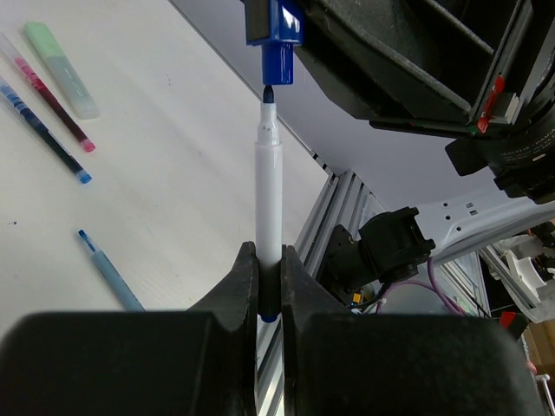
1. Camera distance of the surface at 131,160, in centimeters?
37.7 centimeters
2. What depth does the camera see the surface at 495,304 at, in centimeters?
118.3 centimeters
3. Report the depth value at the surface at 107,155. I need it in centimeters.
35.9 centimeters
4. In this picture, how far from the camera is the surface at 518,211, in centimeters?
40.7 centimeters
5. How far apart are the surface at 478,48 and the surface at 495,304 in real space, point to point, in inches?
52.7 inches
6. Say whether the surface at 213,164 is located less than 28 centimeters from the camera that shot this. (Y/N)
N
